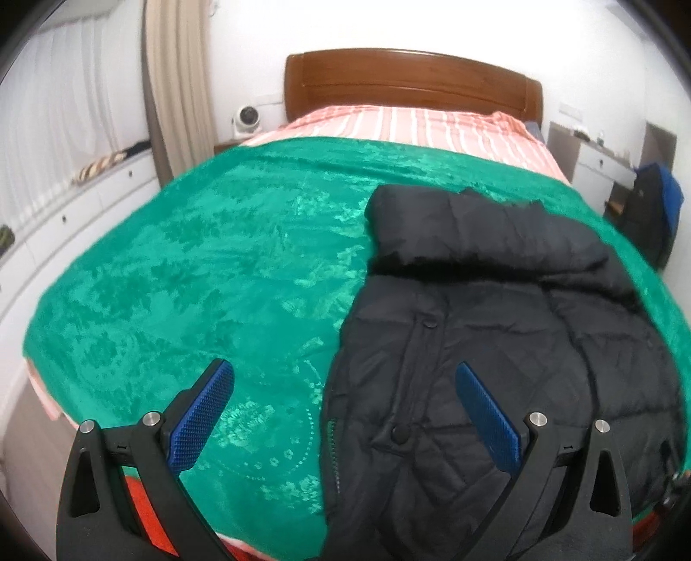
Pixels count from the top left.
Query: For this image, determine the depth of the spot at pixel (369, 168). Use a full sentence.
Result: Seen from the camera, the spot at pixel (369, 168) lies at a depth of 60.2 centimetres.
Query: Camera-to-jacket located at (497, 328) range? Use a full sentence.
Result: From the lens, the jacket located at (497, 328) is about 21.9 centimetres away.
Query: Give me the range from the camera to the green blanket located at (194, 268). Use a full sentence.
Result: From the viewpoint of this photo, the green blanket located at (194, 268) is 33.2 centimetres away.
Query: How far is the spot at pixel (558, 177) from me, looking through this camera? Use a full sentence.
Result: From the lens, the spot at pixel (558, 177) is about 86.7 centimetres away.
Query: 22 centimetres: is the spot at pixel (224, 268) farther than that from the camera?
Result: yes
